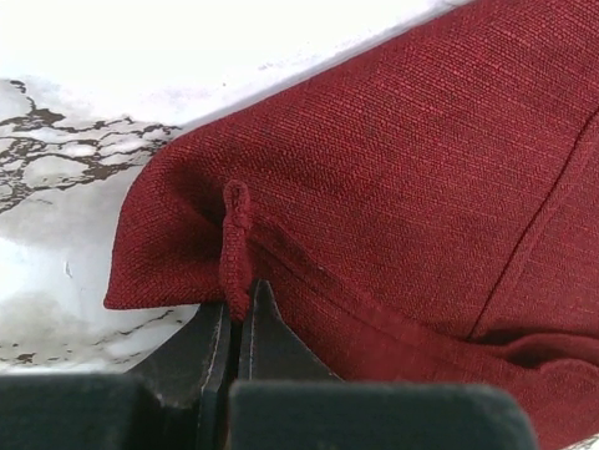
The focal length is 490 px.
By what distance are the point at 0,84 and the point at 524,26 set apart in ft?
0.49

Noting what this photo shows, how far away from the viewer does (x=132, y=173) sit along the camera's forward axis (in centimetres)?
12.9

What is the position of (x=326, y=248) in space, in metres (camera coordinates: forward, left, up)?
(0.160, -0.009, -0.008)

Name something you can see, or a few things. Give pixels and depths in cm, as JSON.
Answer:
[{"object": "table", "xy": [113, 25], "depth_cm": 11.3}, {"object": "napkin", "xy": [399, 162], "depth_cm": 15.6}]

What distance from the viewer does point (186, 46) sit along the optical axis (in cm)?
12.2

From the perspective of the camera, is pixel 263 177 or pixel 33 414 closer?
pixel 33 414

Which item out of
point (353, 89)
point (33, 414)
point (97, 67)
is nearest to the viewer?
point (33, 414)

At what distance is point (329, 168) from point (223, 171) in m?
0.03

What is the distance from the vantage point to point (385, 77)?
14.4 cm

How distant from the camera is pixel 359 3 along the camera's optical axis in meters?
0.14

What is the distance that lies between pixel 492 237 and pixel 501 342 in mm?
53

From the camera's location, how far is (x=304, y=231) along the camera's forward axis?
0.506ft

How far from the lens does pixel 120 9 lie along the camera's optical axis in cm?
11.2

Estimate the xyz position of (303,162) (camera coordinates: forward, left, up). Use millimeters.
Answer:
(143, -1, 18)

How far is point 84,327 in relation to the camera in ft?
0.46

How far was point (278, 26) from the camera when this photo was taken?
0.13 meters

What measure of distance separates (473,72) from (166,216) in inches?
4.06

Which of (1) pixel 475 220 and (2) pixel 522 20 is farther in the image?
(1) pixel 475 220
